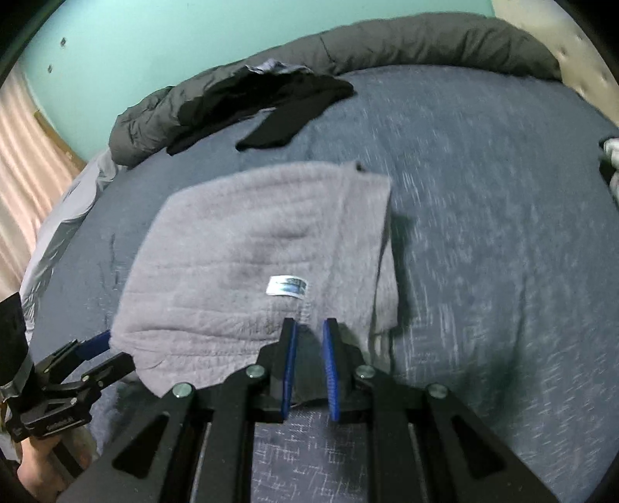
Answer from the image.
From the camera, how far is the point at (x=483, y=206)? 0.177 m
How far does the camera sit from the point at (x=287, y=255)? 0.149 m
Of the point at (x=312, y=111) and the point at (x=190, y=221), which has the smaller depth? the point at (x=190, y=221)
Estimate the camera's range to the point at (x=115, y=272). 0.321 m
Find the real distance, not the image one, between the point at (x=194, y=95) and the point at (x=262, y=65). 0.296 m
